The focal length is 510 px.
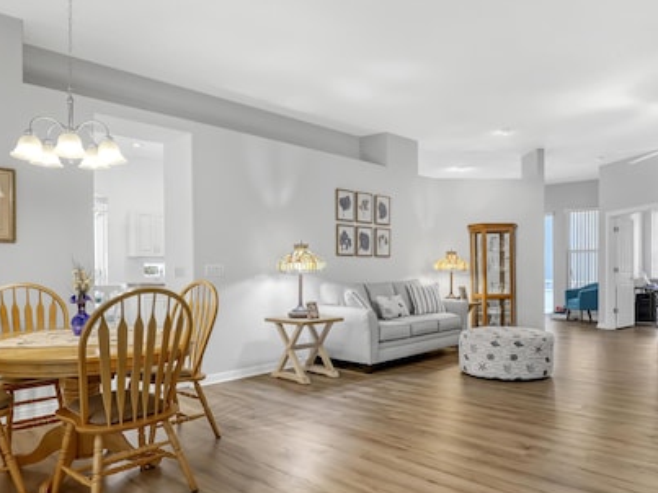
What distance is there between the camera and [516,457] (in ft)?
9.41

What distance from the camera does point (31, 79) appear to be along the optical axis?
14.4ft

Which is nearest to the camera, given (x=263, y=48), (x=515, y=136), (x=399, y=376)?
(x=263, y=48)

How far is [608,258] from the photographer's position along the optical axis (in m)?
9.02

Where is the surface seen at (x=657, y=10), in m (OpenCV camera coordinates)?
(2.35, -1.68, 3.70)

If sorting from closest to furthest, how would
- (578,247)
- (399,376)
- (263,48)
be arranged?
(263,48)
(399,376)
(578,247)

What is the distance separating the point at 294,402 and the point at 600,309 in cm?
733

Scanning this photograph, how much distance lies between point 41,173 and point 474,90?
4.13m

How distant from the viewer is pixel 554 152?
8.36 m

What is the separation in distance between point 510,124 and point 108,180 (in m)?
5.72

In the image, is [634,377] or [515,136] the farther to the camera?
[515,136]

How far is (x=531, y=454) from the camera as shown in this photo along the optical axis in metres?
2.91

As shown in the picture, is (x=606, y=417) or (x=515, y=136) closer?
(x=606, y=417)

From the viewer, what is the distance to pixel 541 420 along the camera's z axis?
3.59 m

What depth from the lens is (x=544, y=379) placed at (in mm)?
4982

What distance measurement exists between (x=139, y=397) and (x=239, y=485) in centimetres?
69

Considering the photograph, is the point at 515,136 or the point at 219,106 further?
the point at 515,136

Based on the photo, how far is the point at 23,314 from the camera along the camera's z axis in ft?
12.9

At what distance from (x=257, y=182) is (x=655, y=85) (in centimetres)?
421

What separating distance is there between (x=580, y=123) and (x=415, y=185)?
7.63ft

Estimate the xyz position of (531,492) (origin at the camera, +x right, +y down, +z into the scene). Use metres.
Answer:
(0.99, 1.20, 2.42)

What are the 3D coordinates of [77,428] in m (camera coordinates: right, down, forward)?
(-1.13, 0.83, 2.32)

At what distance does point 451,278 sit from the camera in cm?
788
